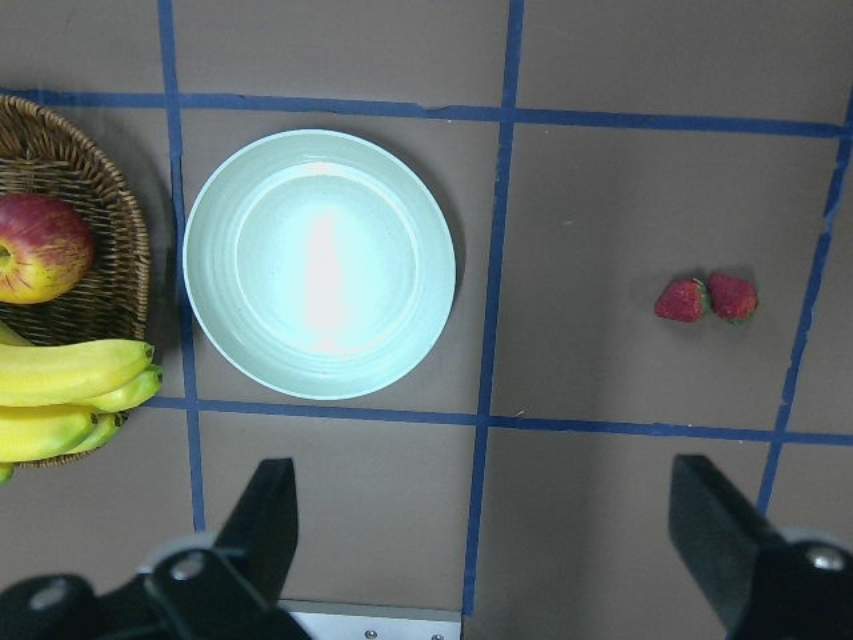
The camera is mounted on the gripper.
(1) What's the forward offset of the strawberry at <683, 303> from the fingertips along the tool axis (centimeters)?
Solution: 29.8 cm
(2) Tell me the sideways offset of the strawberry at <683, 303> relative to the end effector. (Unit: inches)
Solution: 6.3 in right
